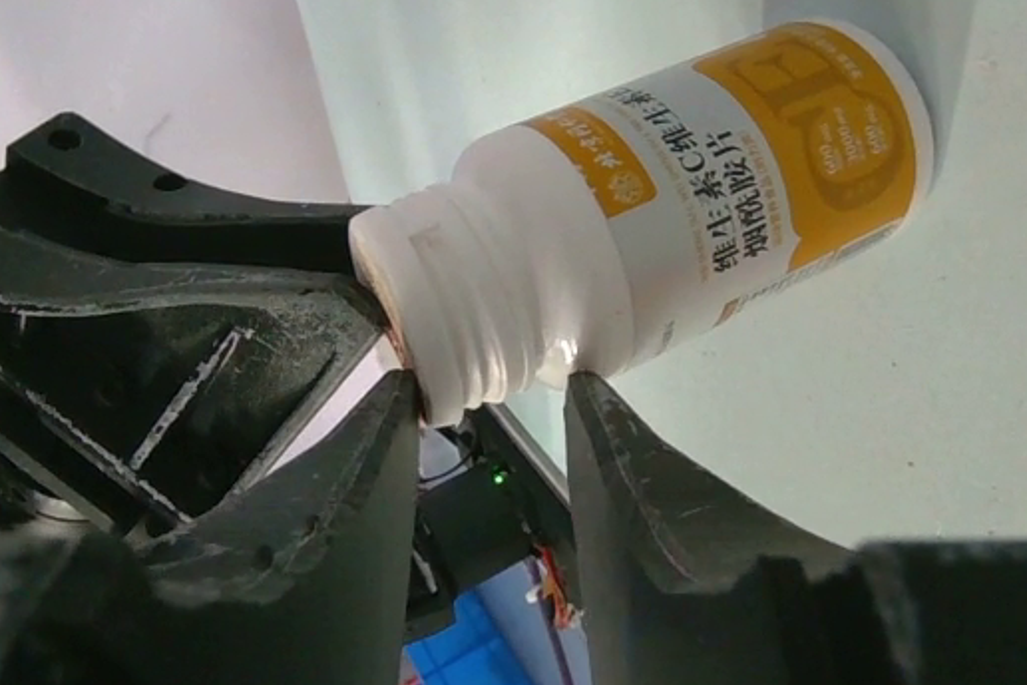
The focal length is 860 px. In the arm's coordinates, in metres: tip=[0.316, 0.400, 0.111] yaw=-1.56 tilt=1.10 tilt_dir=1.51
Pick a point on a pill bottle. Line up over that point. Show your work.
Pill bottle: at (657, 202)
Going straight down, the gripper lands at: (839, 239)
Error right in the picture ≈ -0.004 m
Error up in the picture ≈ 0.026 m
Picture right, in the arm's axes = (cos(yaw), sin(yaw)) = (cos(-1.56), sin(-1.56)) = (0.011, -1.000)
Picture up, in the arm's axes = (-sin(yaw), cos(yaw)) = (1.000, 0.011)
Move = error right × picture right + error up × picture up = -0.004 × (0.011, -1.000) + 0.026 × (1.000, 0.011) = (0.026, 0.004) m
Goal = tip + move = (0.316, 0.400) + (0.026, 0.004) = (0.342, 0.404) m
Distance to move = √(0.026² + 0.004²) = 0.026 m
Lined up before moving (within 0.02 m)? 0.026 ≥ 0.02, so no
